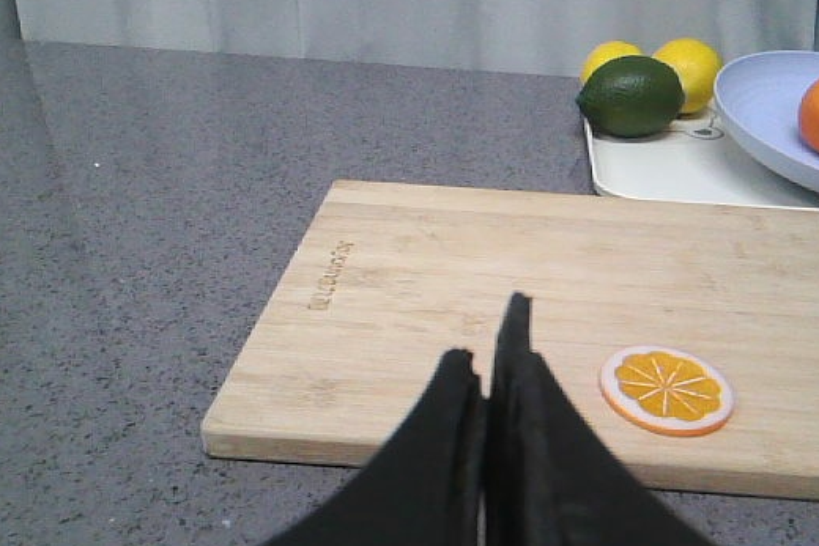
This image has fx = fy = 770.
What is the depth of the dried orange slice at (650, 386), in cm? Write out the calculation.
True span ≈ 5.8 cm
Endpoints: (603, 370), (731, 413)
Span in pixels = √((731 - 603)² + (413 - 370)²) = 135 px
Depth = focal length · true span / span in pixels = 770 · 5.8 / 135 = 33.1 cm
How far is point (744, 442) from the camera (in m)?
0.323
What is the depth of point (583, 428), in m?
0.096
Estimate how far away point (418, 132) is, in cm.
65.1
